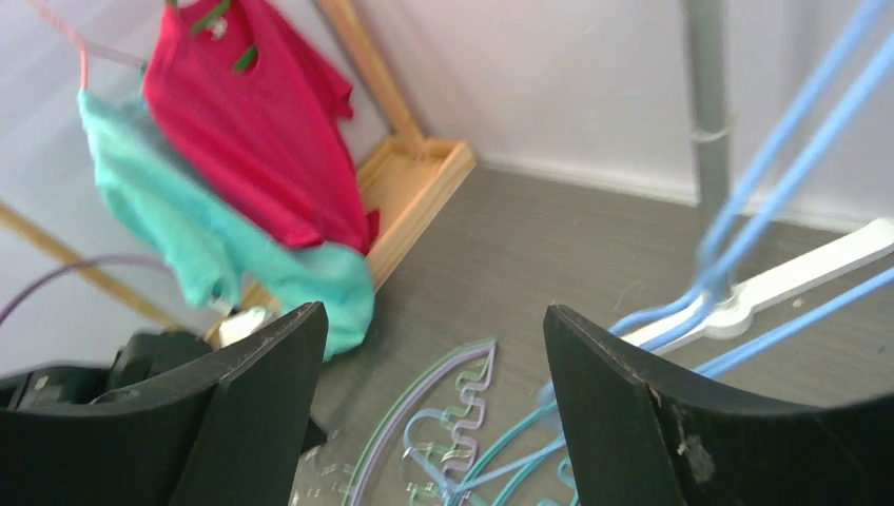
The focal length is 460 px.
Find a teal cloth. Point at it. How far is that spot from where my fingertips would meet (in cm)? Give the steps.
Where the fingertips would meet: at (432, 314), depth ≈ 14.9 cm
Teal cloth: at (212, 247), depth ≈ 46.4 cm
Ahead = object depth − fingertip depth = 46.4 − 14.9 = 31.5 cm
Right of the fingertips ≈ -23.1 cm
Down from the fingertips ≈ -3.0 cm
Straight-line distance = √(ahead² + right² + down²) = √(31.5² + (-23.1)² + (-3.0)²) = 39.2 cm
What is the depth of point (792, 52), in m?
0.426
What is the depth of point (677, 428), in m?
0.067
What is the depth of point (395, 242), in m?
0.777
